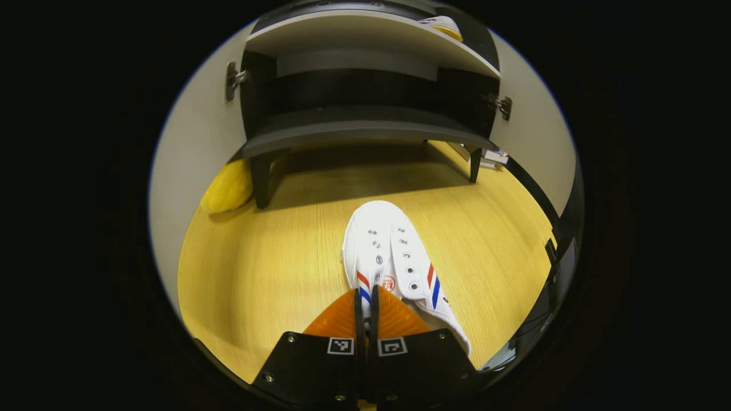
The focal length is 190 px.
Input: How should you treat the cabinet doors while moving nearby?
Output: Avoid bumping them; move slowly
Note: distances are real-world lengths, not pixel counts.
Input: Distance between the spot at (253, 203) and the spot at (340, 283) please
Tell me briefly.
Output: Around 8 inches.
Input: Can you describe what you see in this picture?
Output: A gripper with orange fingers is at a white shoe with red and blue stripes on a wood-look surface, in front of an open dark cabinet with white doors.
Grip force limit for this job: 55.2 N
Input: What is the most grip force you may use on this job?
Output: 55.2 N
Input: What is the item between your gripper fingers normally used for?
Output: Wearing on a foot
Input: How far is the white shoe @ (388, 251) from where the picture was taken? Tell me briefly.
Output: The white shoe @ (388, 251) sits about 6 inches away.
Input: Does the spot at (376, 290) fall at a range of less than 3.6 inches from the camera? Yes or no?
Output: no
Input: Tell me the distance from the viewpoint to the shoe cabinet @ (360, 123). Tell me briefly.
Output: Close to 9 inches.
